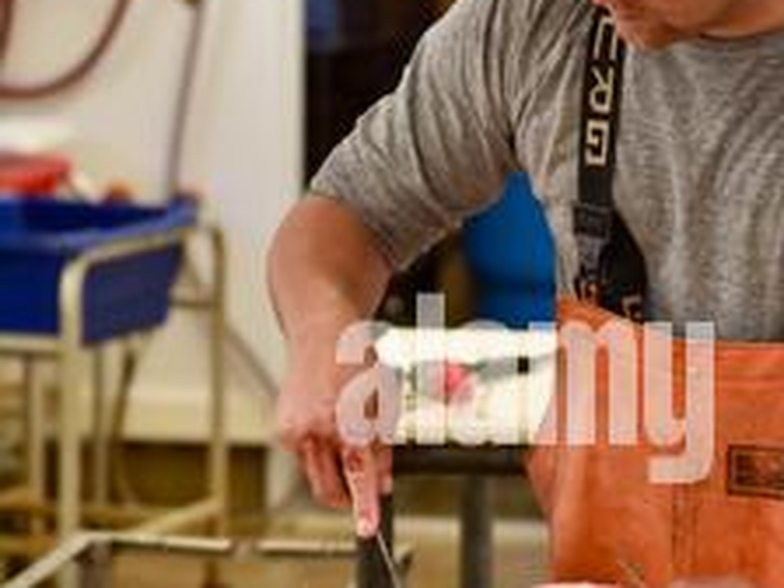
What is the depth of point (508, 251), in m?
7.281
